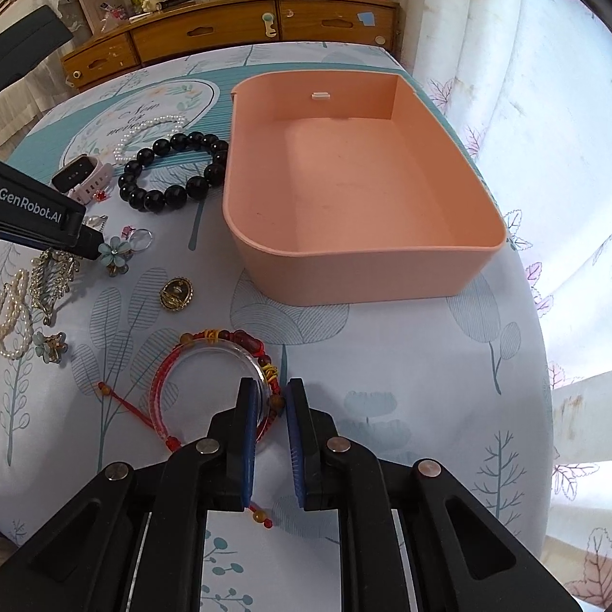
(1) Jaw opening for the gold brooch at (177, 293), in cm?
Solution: 2 cm
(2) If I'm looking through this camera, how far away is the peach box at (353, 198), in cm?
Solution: 17 cm
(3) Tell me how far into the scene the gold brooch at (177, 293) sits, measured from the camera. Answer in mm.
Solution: 157 mm
